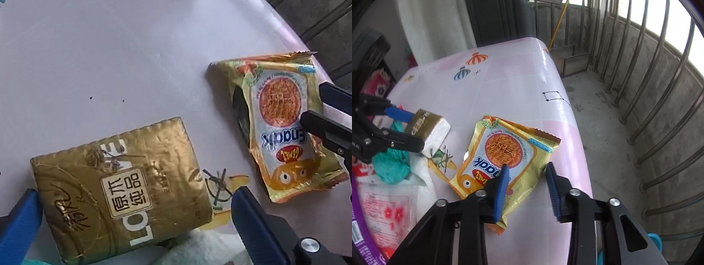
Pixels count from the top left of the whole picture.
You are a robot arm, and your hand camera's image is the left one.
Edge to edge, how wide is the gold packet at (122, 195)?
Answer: 5.0 cm.
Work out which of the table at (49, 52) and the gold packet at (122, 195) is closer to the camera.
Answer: The gold packet.
